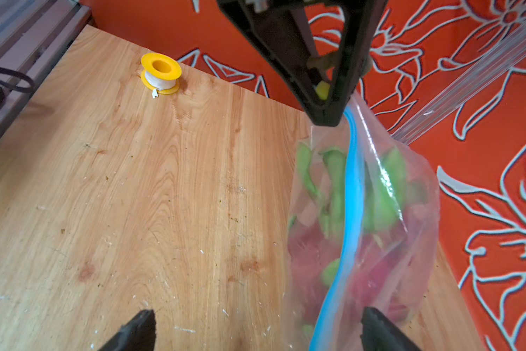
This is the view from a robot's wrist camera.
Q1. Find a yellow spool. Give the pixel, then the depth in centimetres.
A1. (x=161, y=71), 38.1cm

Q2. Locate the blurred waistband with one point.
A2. No blurred waistband visible.

